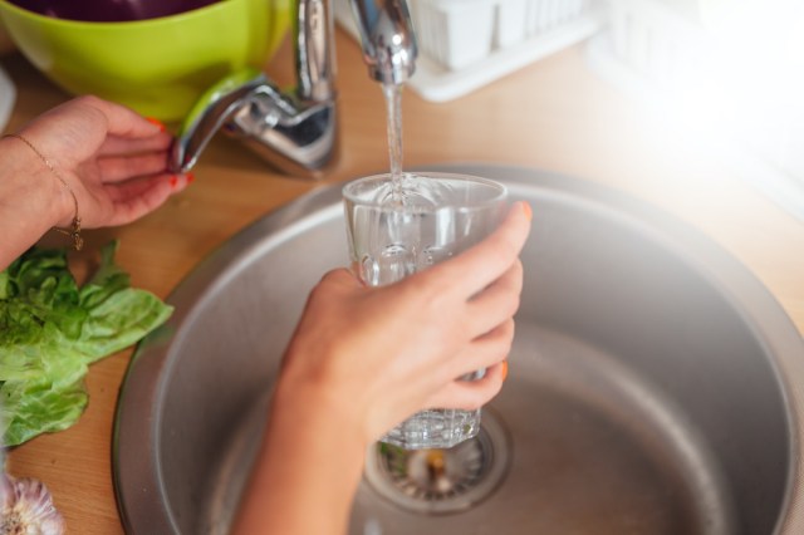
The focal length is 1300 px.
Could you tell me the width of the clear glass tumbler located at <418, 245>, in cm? 8.5 centimeters
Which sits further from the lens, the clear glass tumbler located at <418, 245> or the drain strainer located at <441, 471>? The drain strainer is further.
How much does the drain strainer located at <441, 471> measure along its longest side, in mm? It's 93 millimeters long.
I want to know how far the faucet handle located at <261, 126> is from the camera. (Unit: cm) It's roughly 86.3 centimeters from the lens.
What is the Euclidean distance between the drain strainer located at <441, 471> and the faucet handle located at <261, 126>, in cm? The distance is about 25.9 centimeters.
